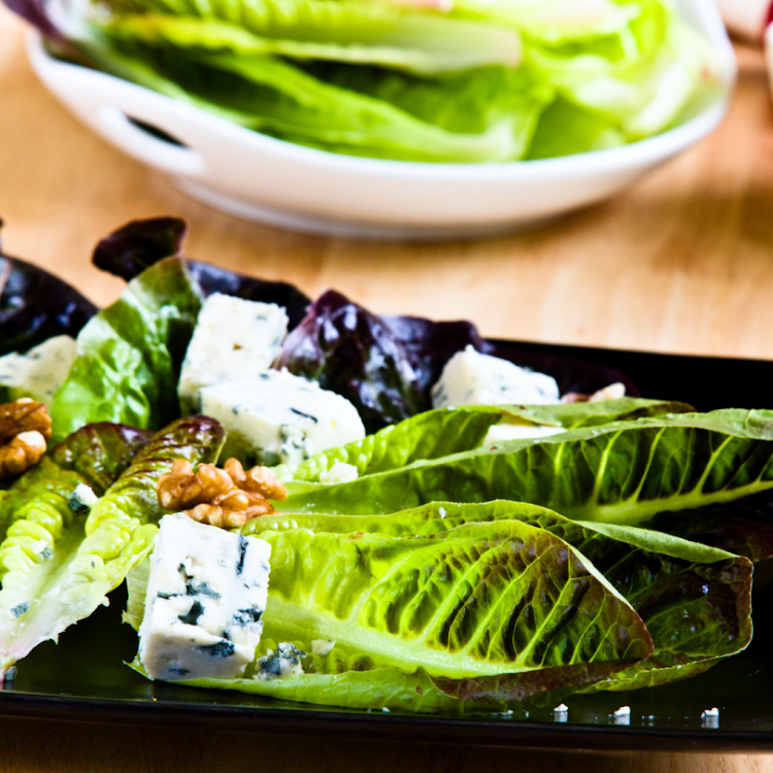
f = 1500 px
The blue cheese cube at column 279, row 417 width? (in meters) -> Roughly 0.021 meters.
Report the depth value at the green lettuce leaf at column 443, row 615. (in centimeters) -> Estimated at 28.9 centimeters.
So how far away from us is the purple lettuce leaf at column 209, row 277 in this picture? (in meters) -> Looks like 0.392 meters.
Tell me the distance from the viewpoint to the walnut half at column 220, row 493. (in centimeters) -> Maybe 31.1 centimeters.
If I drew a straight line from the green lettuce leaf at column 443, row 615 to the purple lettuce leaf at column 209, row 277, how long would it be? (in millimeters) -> Somewhere around 138 millimeters.
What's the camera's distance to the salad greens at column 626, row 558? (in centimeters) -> Estimated at 30.3 centimeters.
